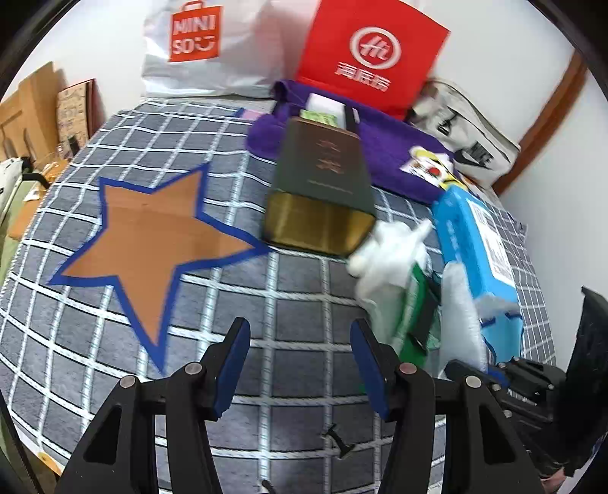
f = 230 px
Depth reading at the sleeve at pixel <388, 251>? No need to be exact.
19 cm.
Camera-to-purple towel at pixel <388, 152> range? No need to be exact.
33 cm.
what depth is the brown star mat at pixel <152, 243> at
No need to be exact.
16 cm.
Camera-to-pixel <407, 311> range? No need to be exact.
17 cm.
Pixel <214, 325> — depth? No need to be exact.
15 cm.
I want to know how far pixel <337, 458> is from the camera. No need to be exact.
12 cm.
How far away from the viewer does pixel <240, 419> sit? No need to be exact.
12 cm.
